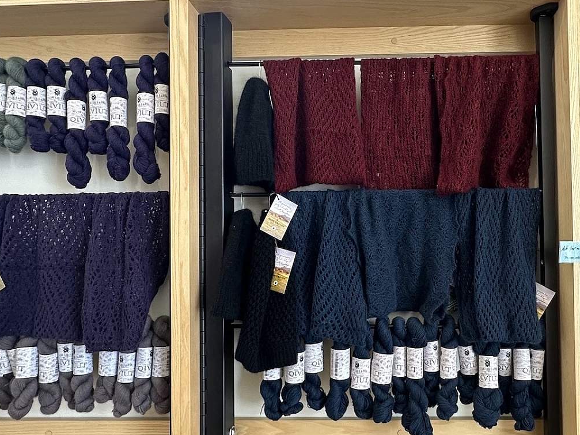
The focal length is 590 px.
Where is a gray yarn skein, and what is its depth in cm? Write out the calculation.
Pixel: (160, 379)
Edges: (161, 316), (161, 413)
Apparent size = 413 − 316 = 97 px
True size ≈ 17.2 cm
Distance = focal length × true size ÷ apparent size = 590 × 17.2 ÷ 97 = 104.6 cm
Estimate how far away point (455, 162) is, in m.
0.99
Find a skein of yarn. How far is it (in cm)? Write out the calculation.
Pixel: (146, 123)
Edges: (144, 54), (146, 182)
Apparent size = √((146 − 144)² + (182 − 54)²) = 128 px
True size ≈ 22.4 cm
Distance = focal length × true size ÷ apparent size = 590 × 22.4 ÷ 128 = 103.2 cm
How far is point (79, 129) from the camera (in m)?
1.04
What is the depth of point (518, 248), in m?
0.98
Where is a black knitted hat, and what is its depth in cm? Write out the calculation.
Pixel: (255, 136)
Edges: (254, 185), (255, 77)
Apparent size = √((255 − 254)² + (185 − 77)²) = 108 px
True size ≈ 18.7 cm
Distance = focal length × true size ÷ apparent size = 590 × 18.7 ÷ 108 = 102.2 cm
